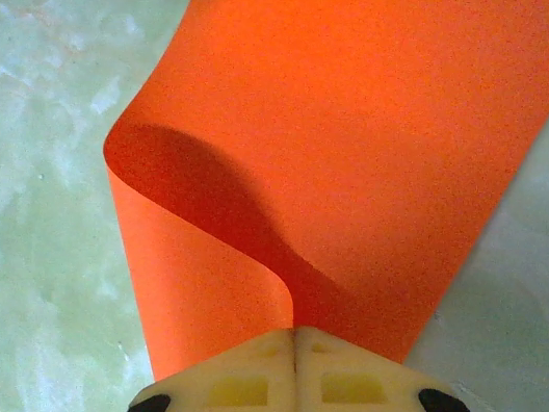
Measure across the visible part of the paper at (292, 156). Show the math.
True span ≈ 10.5 cm
Opposite edges: (110, 171), (534, 138)
Span in pixels = √((534 - 110)² + (171 - 138)²) = 425 px
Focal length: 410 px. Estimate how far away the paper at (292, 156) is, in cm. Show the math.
Depth = focal length × true span / span in pixels = 410 × 10.5 / 425 = 10.1 cm
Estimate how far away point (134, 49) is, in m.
0.127
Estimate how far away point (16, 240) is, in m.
0.148
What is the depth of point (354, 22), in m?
0.097
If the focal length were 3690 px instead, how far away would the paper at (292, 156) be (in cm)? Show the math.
Depth = focal length × true span / span in pixels = 3690 × 10.5 / 425 = 91.2 cm
